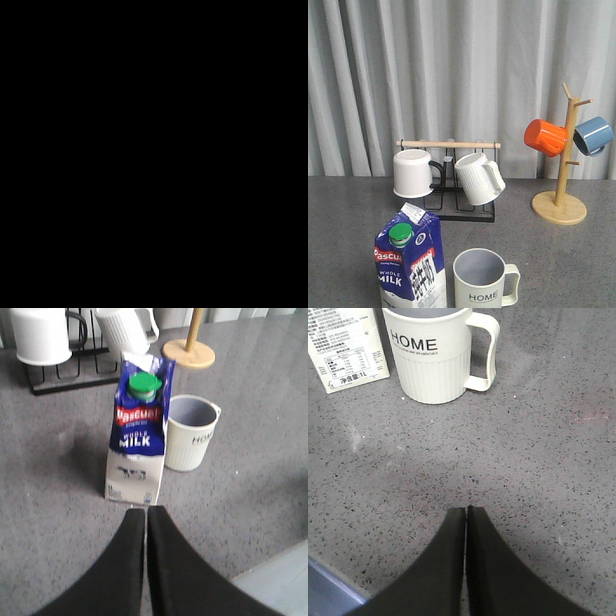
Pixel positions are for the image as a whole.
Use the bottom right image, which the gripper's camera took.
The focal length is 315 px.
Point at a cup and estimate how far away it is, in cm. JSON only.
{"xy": [433, 354], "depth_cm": 28.3}
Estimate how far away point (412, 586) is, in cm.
6.6
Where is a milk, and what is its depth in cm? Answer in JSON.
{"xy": [336, 346], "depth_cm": 30.4}
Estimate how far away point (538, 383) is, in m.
0.356
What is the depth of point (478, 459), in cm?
29.2
